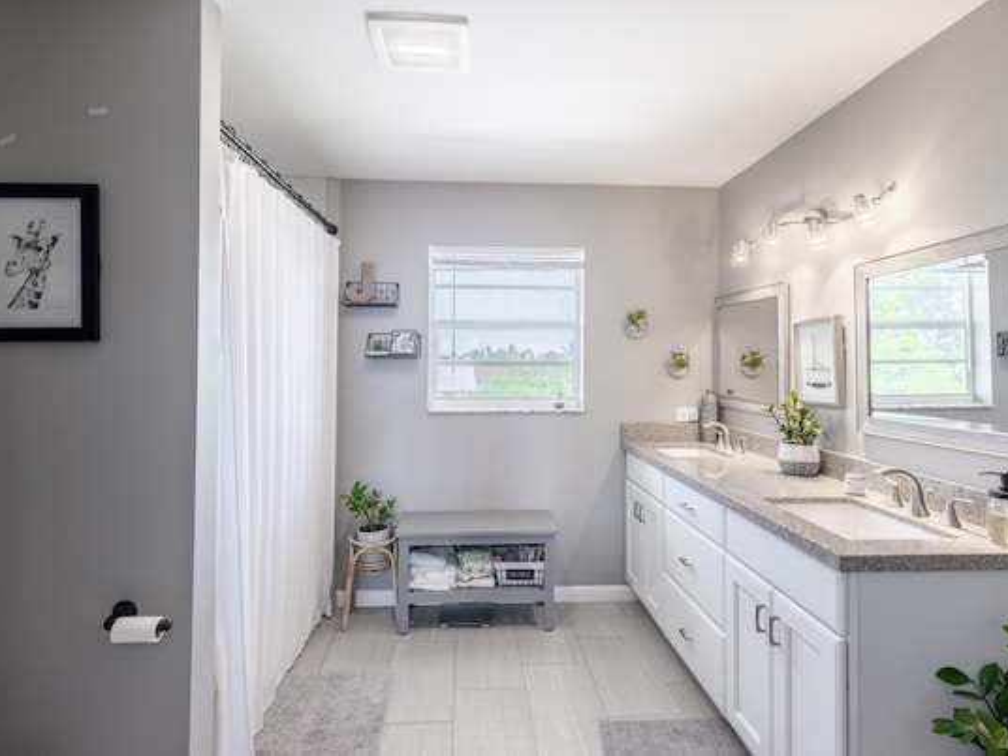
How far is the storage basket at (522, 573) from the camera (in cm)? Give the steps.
Opposite edges: (495, 573), (544, 573)
Real span: about 27.3 cm
Apparent span = 544 - 495 = 49 px
Focal length: about 550 px
Distance = focal length * real span / apparent span = 550 * 27.3 / 49 = 306.4 cm
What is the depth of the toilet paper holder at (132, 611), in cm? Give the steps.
Opposite edges: (104, 619), (173, 623)
Real span: about 18.5 cm
Apparent span = sqrt((173 - 104)^2 + (623 - 619)^2) = 69 px
Distance = focal length * real span / apparent span = 550 * 18.5 / 69 = 147.5 cm
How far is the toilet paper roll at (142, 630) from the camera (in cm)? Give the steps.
Opposite edges: (109, 630), (168, 631)
Real span: about 15.6 cm
Apparent span = sqrt((168 - 109)^2 + (631 - 630)^2) = 59 px
Distance = focal length * real span / apparent span = 550 * 15.6 / 59 = 145.4 cm
